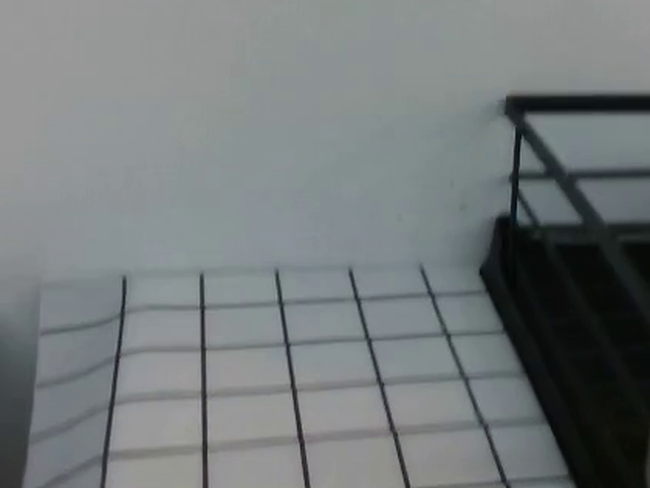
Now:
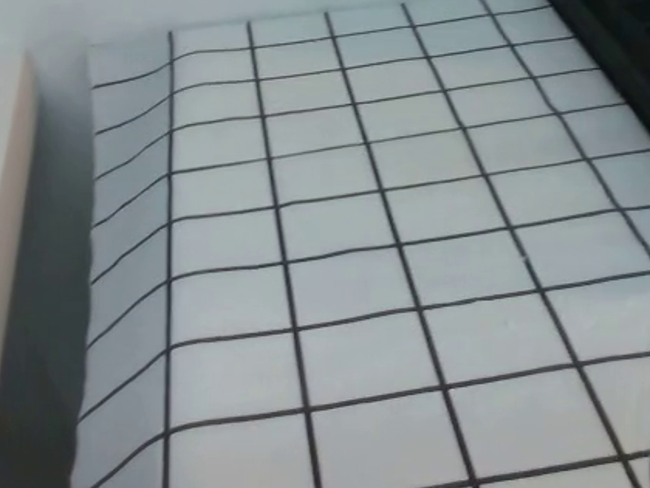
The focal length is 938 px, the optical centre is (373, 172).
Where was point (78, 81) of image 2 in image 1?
[25, 313]
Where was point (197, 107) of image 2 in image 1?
[141, 373]
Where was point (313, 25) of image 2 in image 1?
[263, 285]
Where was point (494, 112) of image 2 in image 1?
[424, 413]
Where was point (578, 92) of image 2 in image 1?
[502, 397]
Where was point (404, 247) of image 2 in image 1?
out of view
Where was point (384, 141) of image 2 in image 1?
[318, 440]
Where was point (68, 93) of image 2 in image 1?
[15, 321]
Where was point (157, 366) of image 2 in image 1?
out of view
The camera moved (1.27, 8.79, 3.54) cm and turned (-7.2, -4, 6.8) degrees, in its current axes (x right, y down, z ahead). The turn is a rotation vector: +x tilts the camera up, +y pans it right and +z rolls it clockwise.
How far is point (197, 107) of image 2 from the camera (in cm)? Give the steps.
Match in image 1: (141, 373)
Lens distortion: small
With the camera's turn undone = (141, 373) rotated by (7.2, 4, -6.8) degrees = (231, 272)
Disparity in y = 272 - 107 = 165 px
Pixels from centre = 272 - 172 = 100 px
Depth = (focal length * move down - pixels from centre * move ahead) / disparity = (938 * 8.79 - 100 * 3.54) / 165 = (8245.02 - 354) / 165 = 7891.02 / 165 = 47.8 cm
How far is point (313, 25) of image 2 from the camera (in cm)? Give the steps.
Match in image 1: (263, 285)
Lens distortion: small
With the camera's turn undone = (263, 285) rotated by (7.2, 4, -6.8) degrees = (336, 175)
Disparity in y = 175 - 25 = 150 px
Pixels from centre = 175 - 172 = 3 px
Depth = (focal length * move down - pixels from centre * move ahead) / disparity = (938 * 8.79 - 3 * 3.54) / 150 = (8245.02 - 10.62) / 150 = 8234.4 / 150 = 54.9 cm
